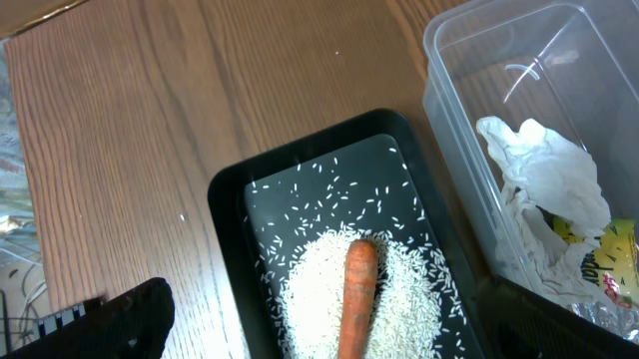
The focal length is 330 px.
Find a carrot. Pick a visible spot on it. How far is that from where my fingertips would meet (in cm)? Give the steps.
Where the fingertips would meet: pixel (318, 294), depth: about 9.5 cm
Carrot: pixel (360, 279), depth: about 26.6 cm
Ahead = object depth - fingertip depth = 26.6 - 9.5 = 17.1 cm
Right of the fingertips: about 3.3 cm
Down from the fingertips: about 4.8 cm
Straight-line distance = sqrt(ahead^2 + right^2 + down^2) = sqrt(17.1^2 + 3.3^2 + 4.8^2) = 18.1 cm
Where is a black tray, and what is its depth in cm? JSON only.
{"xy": [247, 204], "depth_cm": 31.9}
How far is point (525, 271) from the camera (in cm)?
19.8
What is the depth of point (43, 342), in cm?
5.9
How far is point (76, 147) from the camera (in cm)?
36.8
